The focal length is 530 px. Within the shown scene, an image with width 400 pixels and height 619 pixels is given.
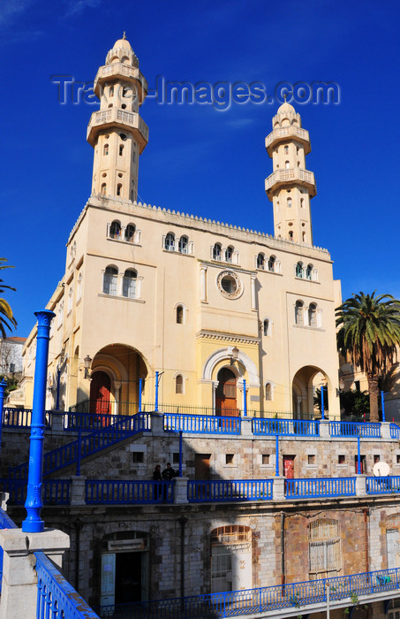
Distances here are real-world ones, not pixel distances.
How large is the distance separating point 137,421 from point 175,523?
15.1ft

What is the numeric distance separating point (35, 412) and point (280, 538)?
604 inches

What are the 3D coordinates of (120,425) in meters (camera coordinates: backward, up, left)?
(-20.95, -4.56, 3.12)

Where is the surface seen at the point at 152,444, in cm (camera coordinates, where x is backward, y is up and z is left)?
(-2088, -526, 186)

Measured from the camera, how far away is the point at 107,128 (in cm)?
3397

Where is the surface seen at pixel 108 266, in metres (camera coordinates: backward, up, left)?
(-28.55, 2.29, 4.91)

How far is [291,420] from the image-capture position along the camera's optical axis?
982 inches

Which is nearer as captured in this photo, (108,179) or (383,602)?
(383,602)

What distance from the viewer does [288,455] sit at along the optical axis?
2370 centimetres

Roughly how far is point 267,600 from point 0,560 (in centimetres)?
1446

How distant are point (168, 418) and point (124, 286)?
29.9 ft

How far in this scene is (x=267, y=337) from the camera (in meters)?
32.6

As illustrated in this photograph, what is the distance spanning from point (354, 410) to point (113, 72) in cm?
2887

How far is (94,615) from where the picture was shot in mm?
3934

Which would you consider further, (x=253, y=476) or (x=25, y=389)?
(x=25, y=389)

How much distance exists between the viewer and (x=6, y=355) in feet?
208

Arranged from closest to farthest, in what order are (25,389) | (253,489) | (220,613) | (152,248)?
(220,613)
(253,489)
(152,248)
(25,389)

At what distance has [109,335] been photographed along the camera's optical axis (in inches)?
1078

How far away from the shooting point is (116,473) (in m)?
19.8

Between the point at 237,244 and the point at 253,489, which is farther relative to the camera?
the point at 237,244

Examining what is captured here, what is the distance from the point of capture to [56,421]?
20172 millimetres

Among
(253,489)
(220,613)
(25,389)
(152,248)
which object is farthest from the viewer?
(25,389)

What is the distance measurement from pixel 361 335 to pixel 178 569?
2156 centimetres
